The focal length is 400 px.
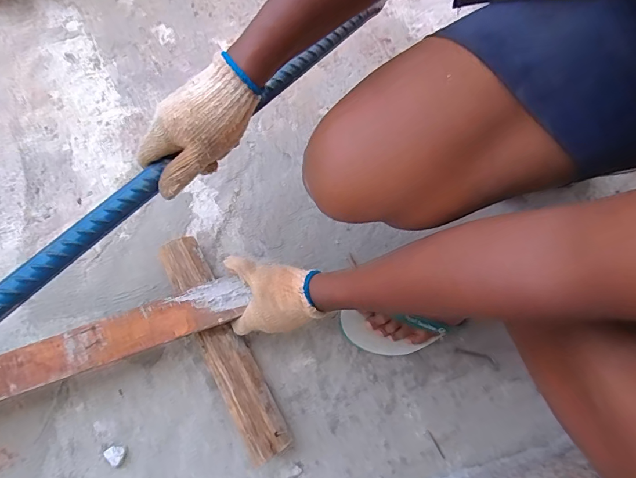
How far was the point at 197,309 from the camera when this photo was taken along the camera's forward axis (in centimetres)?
52.6

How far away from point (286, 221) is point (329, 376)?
0.832ft

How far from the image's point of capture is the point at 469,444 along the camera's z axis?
1.987 feet

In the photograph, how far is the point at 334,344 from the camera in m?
0.624

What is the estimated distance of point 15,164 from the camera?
0.637 meters

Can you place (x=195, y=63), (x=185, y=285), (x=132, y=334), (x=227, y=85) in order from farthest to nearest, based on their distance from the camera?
(x=195, y=63), (x=185, y=285), (x=132, y=334), (x=227, y=85)

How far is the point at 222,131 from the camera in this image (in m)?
0.367

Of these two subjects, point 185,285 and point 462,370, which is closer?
point 185,285

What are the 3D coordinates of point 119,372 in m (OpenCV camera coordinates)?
(-0.300, 0.201, 0.571)

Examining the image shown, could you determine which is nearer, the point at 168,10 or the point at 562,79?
the point at 562,79

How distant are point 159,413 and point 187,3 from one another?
0.744 m

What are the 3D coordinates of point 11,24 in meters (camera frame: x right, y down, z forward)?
(-0.589, -0.413, 0.712)

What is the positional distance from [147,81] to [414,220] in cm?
58.4

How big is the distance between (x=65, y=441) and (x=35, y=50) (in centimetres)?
69.1

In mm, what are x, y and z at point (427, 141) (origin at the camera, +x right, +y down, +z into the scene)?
(93, -85, 361)

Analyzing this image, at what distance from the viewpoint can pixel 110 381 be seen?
22.33 inches

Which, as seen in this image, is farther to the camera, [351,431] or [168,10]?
[168,10]

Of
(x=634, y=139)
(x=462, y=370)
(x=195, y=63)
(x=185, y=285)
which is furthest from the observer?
(x=195, y=63)

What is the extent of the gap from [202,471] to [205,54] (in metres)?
0.711

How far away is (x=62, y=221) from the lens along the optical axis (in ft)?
2.027

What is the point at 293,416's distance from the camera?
59.0 centimetres

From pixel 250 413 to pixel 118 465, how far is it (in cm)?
20.7

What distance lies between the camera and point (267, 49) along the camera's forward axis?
0.356 m
